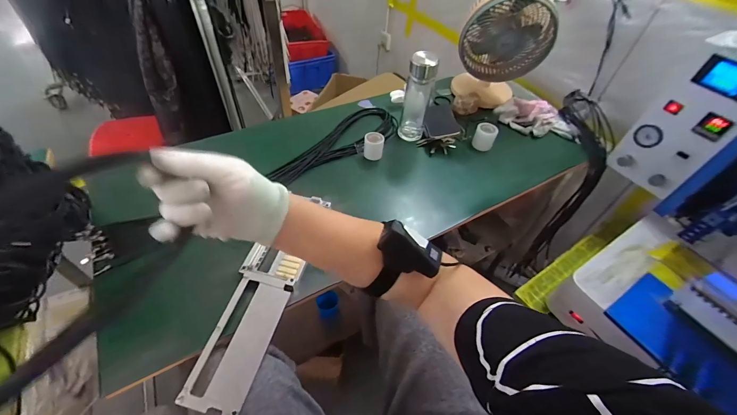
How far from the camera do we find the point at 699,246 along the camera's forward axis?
0.708m

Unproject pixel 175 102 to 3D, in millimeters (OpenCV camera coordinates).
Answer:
(-649, -353, 1068)

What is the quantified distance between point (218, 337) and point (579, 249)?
0.938 meters

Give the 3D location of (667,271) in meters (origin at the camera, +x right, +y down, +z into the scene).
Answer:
(0.620, 0.133, 0.661)

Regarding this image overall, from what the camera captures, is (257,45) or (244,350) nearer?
(244,350)

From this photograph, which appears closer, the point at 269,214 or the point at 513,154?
the point at 269,214

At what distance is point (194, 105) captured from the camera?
3.668ft

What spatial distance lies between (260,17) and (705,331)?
1.455 meters

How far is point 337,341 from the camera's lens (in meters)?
1.001

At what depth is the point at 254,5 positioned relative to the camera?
1.120 meters

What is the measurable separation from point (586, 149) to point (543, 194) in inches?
8.97

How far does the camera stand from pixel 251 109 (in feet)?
7.734

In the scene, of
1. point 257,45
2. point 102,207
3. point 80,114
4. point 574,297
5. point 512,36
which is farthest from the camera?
point 80,114

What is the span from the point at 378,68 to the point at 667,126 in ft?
4.893

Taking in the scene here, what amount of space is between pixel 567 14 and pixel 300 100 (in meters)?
1.392

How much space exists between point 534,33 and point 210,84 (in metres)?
1.005

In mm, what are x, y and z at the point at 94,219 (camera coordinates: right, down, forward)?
(-511, 22, 594)

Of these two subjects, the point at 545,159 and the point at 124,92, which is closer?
the point at 545,159

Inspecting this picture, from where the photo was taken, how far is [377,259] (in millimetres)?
342

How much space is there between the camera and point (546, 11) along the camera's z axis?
2.380ft

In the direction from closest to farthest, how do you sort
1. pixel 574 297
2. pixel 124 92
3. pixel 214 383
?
pixel 214 383
pixel 574 297
pixel 124 92

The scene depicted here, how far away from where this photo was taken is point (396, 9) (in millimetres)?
1642

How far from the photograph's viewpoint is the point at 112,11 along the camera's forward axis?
1132 millimetres
